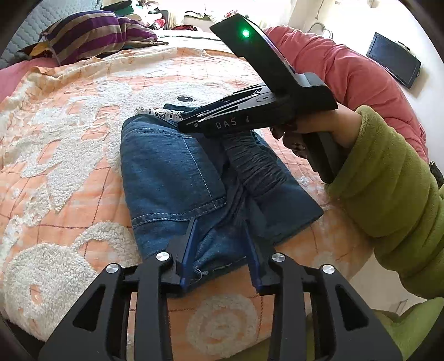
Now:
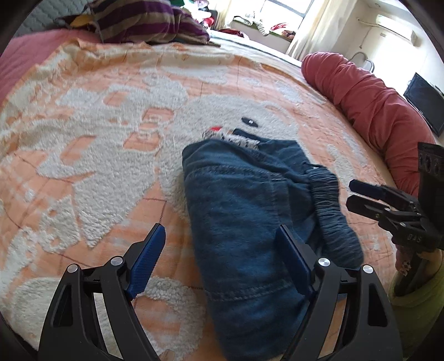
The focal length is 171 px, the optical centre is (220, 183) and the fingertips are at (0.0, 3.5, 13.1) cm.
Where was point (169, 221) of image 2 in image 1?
[111, 180]
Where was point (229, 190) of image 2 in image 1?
[148, 143]
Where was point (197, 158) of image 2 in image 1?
[128, 126]
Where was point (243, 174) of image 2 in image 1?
[161, 133]
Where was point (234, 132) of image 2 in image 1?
[164, 107]
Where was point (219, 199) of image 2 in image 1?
[140, 149]
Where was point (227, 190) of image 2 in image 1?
[147, 143]
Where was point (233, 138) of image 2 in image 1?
[159, 111]
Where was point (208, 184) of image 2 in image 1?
[134, 141]
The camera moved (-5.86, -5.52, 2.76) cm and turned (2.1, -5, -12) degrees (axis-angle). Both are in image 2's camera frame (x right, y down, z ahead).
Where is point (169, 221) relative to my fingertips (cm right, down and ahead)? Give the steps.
In image 1: (111, 180)
Lens distortion: too large to triangulate
Depth by eye ≈ 14.7 cm
Right of the camera ≈ -4.6 cm
Down from the camera ≈ 3.5 cm
Offset = (right, down, depth) − fingertips = (-4.6, 3.5, 14.7) − (0.0, 3.5, 13.1) = (-4.6, 0.0, 1.6) cm
If I closed now, would that point be between the fingertips? no
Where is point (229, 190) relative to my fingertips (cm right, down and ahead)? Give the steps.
In image 1: (148, 143)
Lens distortion: too large to triangulate
Depth by eye ≈ 13.1 cm
Right of the camera = (x − centre x) × depth / focal length = (229 − 220) × 13.1 / 171 = 0.7 cm
Down from the camera = (y − centre y) × depth / focal length = (190 − 183) × 13.1 / 171 = 0.5 cm
Offset = (right, down, depth) − fingertips = (0.7, 0.5, 13.1) − (0.0, 3.5, 13.1) = (0.7, -3.0, 0.0) cm
If I closed now, would that point be between the fingertips? no
